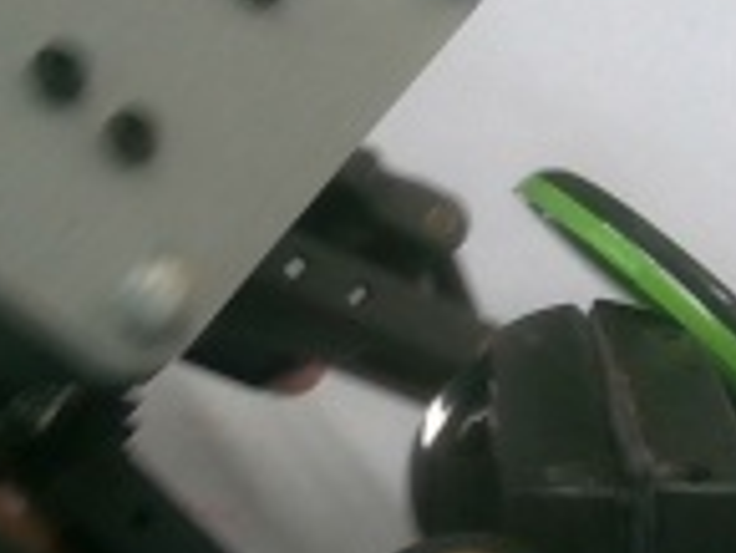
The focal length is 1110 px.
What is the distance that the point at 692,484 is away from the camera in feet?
0.238

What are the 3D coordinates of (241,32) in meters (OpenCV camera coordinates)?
(-0.011, -0.021, 0.101)

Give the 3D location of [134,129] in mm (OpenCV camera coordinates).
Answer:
(-19, -12, 94)

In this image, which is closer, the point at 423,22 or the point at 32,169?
the point at 32,169

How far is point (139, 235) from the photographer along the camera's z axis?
93 mm

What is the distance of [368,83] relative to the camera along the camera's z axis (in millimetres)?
106

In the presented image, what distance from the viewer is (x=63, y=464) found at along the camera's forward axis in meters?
0.134

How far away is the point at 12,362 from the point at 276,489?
0.430 ft

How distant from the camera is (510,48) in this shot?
32.9 cm

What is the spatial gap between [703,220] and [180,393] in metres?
0.137

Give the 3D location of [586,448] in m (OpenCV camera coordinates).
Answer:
(0.016, 0.013, 0.080)

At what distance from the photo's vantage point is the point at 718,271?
26.3cm

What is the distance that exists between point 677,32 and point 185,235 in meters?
0.258

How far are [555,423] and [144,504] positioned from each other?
0.228 feet

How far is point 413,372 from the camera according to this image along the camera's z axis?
16.7 cm

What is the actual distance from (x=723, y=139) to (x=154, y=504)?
207mm

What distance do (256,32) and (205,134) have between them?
0.037ft

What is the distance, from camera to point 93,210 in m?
0.092

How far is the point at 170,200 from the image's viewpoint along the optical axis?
0.095 meters
